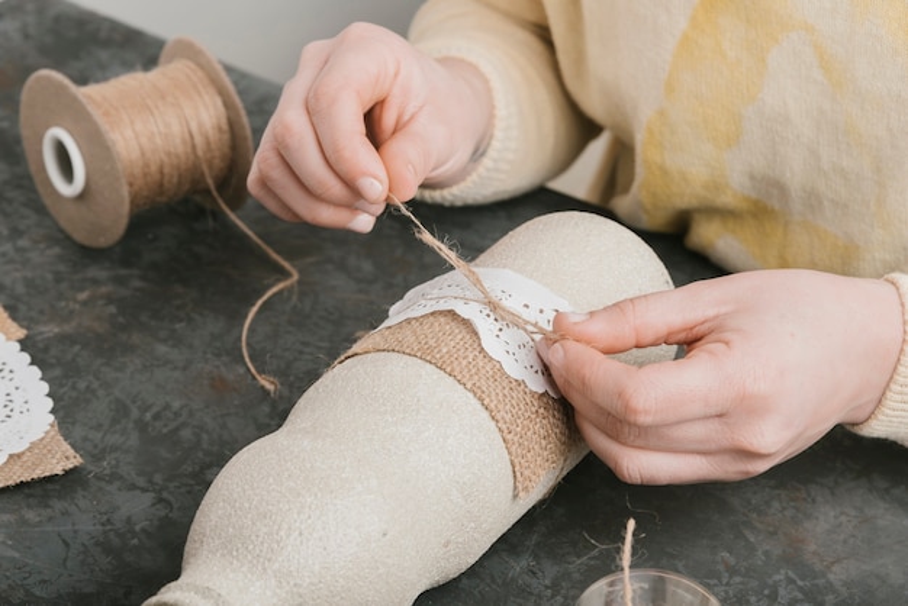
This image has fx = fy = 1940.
Taking depth into account, what's the distance between the burlap ribbon near (492, 387) and the lace doily near (488, 322)? Roughly is fine.
3 cm
What distance is the lace doily near (488, 322) from the camera at? Roughly is fine.
73 cm
Please give distance of the point at (308, 132) from the point at (208, 179). Roughly is fine.
14 cm
Tell me how far it is between the point at (698, 409) and the point at (717, 25). Roughly is fine.
22 cm
For this image, determine the depth of the burlap ribbon near (492, 387). Roughly is fine.
71 cm
Is the point at (208, 179) further away from the camera than the point at (698, 409)? Return a boolean.
True
What distance separates the point at (308, 132) from the camera? Roughly is fine.
78 cm
